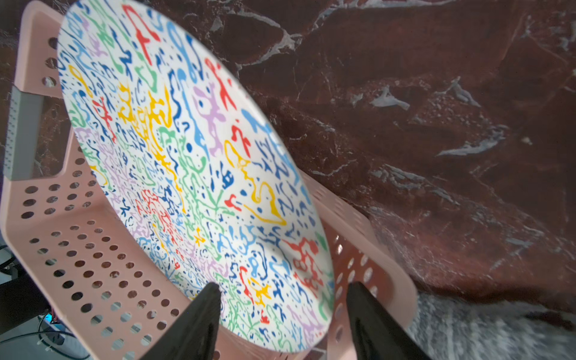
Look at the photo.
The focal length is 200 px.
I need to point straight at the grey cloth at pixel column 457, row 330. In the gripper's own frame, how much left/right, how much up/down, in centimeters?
11.1 centimeters right and 5.2 centimeters down
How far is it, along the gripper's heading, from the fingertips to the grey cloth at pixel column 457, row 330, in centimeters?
1.3 centimeters
